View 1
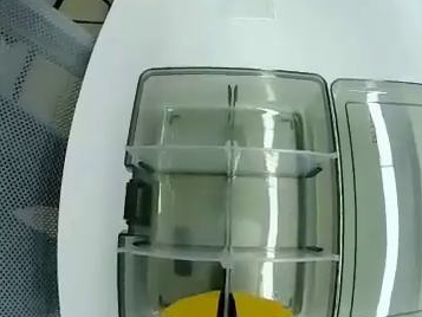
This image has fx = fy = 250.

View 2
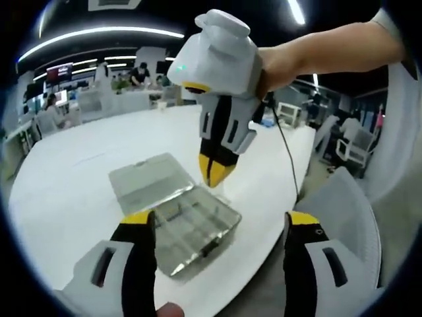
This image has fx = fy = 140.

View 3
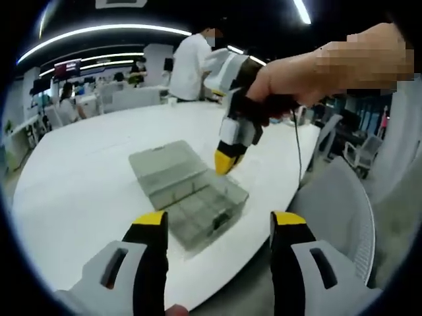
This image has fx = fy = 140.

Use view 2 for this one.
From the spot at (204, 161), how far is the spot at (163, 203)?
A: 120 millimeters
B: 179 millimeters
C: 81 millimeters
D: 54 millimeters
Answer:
A
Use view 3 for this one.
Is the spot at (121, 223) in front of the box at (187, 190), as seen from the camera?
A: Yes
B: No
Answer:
A
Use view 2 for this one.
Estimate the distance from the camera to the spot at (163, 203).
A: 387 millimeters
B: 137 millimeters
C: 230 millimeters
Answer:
C
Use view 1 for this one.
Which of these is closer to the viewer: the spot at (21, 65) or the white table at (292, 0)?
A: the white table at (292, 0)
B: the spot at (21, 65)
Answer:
B
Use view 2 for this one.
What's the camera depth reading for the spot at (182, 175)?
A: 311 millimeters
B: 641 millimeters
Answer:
A
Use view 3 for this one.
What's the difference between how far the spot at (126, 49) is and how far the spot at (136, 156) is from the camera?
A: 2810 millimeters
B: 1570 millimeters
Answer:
A
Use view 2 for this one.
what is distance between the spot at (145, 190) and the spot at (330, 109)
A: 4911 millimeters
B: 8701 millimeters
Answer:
A
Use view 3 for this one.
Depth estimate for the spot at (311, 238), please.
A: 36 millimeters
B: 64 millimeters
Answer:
B
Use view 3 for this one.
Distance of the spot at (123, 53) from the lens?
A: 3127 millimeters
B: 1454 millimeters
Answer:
A
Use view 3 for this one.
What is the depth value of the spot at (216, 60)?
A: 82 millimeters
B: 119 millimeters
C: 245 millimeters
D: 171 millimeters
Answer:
D
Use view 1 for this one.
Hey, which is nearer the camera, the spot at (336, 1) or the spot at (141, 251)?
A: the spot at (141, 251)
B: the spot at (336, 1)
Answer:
A
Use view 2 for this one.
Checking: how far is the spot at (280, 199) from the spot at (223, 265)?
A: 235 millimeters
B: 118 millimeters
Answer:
A
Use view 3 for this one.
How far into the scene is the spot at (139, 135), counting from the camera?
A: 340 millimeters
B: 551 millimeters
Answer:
B
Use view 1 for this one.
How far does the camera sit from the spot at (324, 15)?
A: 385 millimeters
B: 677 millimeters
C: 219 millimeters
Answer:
C
